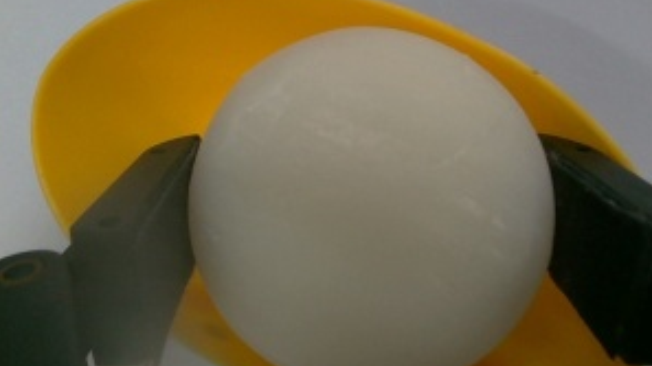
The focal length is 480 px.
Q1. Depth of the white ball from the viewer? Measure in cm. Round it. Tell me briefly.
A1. Depth: 7 cm.

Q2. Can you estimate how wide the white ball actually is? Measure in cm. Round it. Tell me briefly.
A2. Somewhere near 6 cm.

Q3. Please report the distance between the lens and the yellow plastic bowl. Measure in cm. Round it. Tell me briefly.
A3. Roughly 11 cm from the viewpoint.

